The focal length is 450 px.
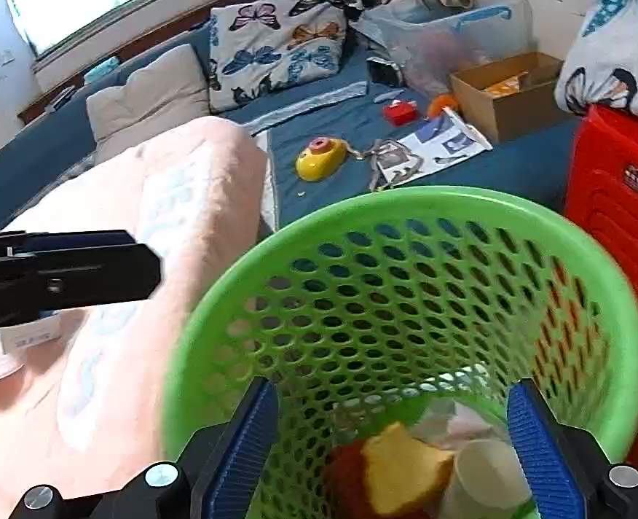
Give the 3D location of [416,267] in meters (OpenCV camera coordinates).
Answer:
(0.077, 0.007, 0.349)

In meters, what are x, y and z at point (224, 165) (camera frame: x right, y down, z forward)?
(-0.110, -0.106, 0.500)

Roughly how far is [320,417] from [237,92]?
1608 millimetres

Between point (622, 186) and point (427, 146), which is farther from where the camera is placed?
point (427, 146)

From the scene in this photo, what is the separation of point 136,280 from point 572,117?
97.7 centimetres

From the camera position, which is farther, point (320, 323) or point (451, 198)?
point (320, 323)

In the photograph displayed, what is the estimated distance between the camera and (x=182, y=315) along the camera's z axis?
30.9 centimetres

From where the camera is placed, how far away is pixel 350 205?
331mm

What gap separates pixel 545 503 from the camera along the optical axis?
0.078 meters

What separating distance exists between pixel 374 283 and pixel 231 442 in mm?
278

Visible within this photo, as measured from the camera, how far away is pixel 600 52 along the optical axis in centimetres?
44.2

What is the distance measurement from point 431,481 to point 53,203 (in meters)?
0.683

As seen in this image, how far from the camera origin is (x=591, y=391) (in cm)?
21.6

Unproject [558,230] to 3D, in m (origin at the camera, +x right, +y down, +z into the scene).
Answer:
(0.144, -0.018, 0.243)

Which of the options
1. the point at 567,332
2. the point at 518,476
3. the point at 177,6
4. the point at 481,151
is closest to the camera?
the point at 567,332

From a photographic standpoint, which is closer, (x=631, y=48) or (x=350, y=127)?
(x=631, y=48)

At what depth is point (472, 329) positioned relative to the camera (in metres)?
0.361

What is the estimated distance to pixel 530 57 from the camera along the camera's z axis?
37.82 inches

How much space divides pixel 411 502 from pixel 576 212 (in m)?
0.412

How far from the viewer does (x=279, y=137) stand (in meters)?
1.286

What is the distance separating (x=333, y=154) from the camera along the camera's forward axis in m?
1.017

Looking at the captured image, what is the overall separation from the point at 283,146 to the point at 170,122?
0.793 m

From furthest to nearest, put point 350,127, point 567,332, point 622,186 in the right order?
point 350,127
point 622,186
point 567,332
